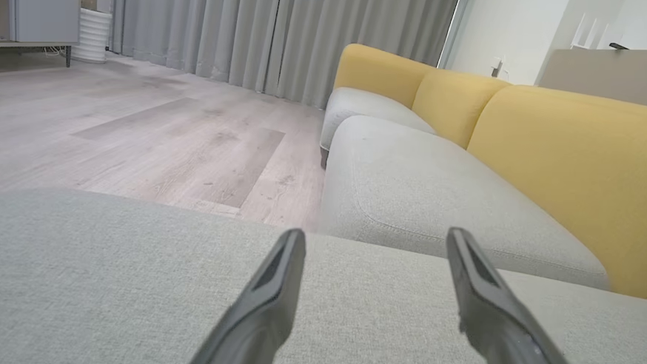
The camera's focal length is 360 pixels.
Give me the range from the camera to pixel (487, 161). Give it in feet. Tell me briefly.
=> I'd estimate 4.6 ft.
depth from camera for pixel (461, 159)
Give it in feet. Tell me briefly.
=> Close to 3.7 ft.
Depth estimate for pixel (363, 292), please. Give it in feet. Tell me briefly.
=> The depth is 1.0 ft.
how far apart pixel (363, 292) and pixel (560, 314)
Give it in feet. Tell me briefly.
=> About 0.7 ft apart.
